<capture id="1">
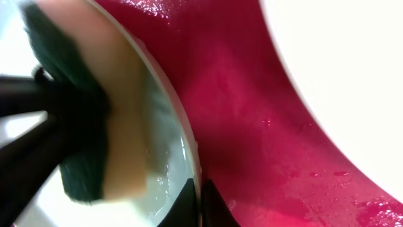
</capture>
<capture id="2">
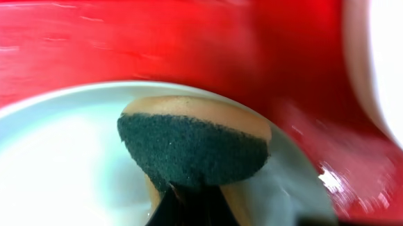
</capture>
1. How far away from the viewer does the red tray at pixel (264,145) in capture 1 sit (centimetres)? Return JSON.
{"answer_cm": 8.5}
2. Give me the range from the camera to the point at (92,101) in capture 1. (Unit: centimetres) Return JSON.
{"answer_cm": 8.9}
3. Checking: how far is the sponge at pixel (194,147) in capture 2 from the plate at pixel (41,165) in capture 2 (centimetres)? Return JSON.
{"answer_cm": 6.5}
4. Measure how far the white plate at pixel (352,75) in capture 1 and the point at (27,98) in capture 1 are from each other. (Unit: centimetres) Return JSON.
{"answer_cm": 10.8}
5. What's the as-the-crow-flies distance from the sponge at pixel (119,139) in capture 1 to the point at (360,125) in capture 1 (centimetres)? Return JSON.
{"answer_cm": 9.8}
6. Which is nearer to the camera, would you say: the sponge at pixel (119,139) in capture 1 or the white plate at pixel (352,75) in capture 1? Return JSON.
{"answer": "white plate"}
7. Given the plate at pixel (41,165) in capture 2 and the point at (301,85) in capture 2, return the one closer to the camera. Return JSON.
{"answer": "plate at pixel (41,165) in capture 2"}
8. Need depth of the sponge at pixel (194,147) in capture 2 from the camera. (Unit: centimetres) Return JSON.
{"answer_cm": 9.0}
